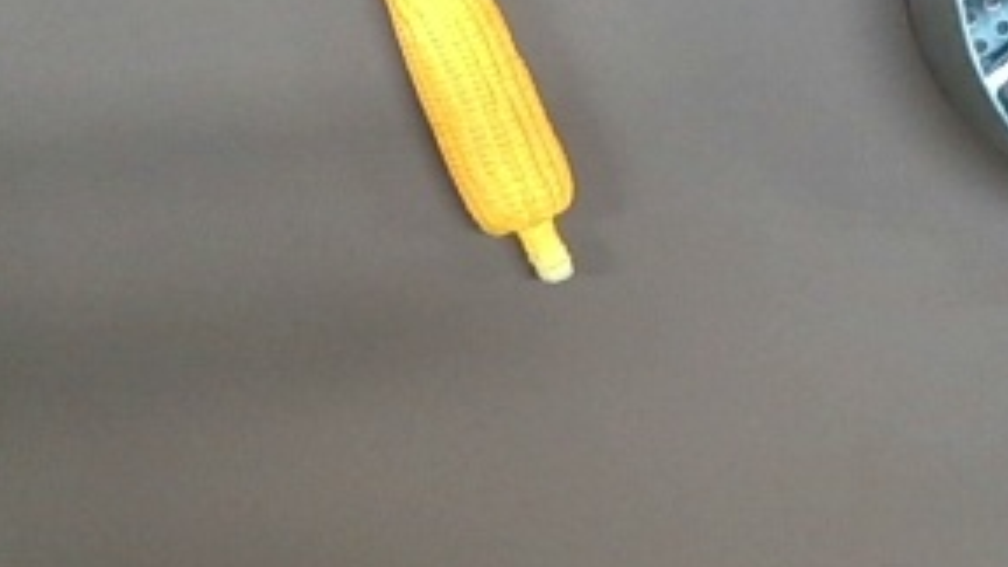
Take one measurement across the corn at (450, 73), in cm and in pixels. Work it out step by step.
Real size ≈ 4.6 cm
Opposite edges: (416, 89), (513, 47)
Apparent size = √((513 − 416)² + (89 − 47)²) = 106 px
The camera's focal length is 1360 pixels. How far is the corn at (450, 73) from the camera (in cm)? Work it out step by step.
Distance from the camera = focal length × real size / apparent size = 1360 × 4.6 / 106 = 59.0 cm
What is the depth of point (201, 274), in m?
0.648
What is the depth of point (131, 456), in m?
0.664
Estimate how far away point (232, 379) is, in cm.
65.7
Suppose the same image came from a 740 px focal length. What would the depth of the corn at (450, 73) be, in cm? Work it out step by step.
Distance from the camera = focal length × real size / apparent size = 740 × 4.6 / 106 = 32.1 cm
